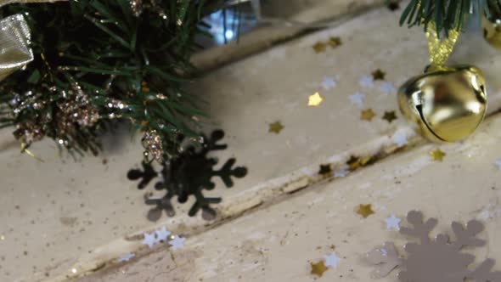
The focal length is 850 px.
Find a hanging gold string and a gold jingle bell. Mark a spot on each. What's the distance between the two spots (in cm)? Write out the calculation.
Hanging gold string: pixel (440, 45), depth ≈ 39.1 cm
Gold jingle bell: pixel (445, 102), depth ≈ 37.7 cm
Offset across the image ≈ 2.7 cm
Depth offset = 39.1 − 37.7 = 1.4 cm
Distance = √(offset across the image² + depth offset²) = √(2.7² + 1.4²) = 3.0 cm
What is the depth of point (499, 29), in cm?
39.4
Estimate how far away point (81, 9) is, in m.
0.352
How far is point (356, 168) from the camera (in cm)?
39.5
